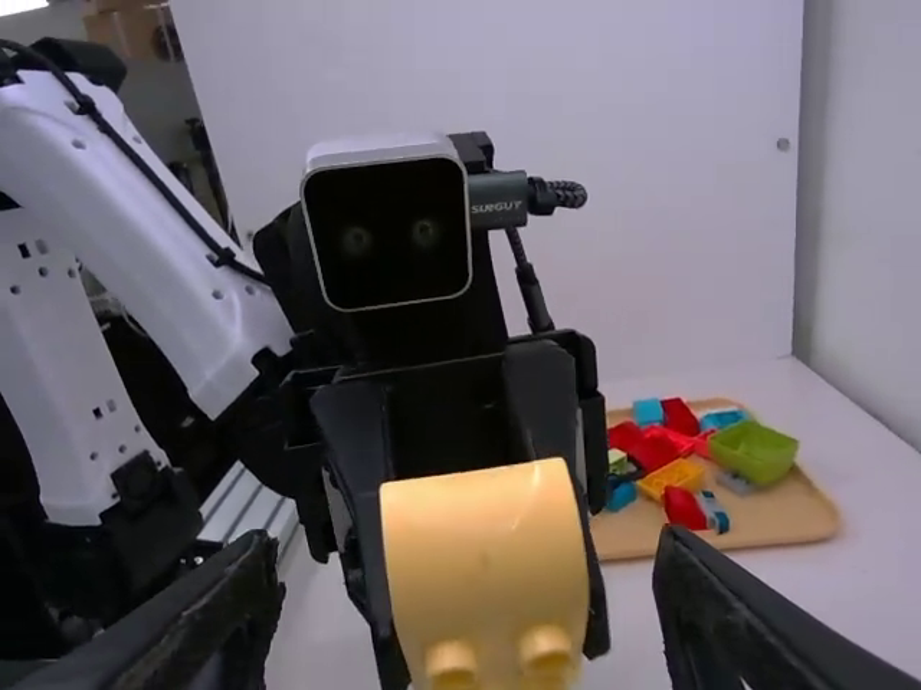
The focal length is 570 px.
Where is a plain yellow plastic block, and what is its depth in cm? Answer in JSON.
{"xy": [484, 546], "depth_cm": 9.3}
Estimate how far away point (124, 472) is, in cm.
36.4
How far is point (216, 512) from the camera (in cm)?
66.7
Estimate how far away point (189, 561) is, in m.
0.48
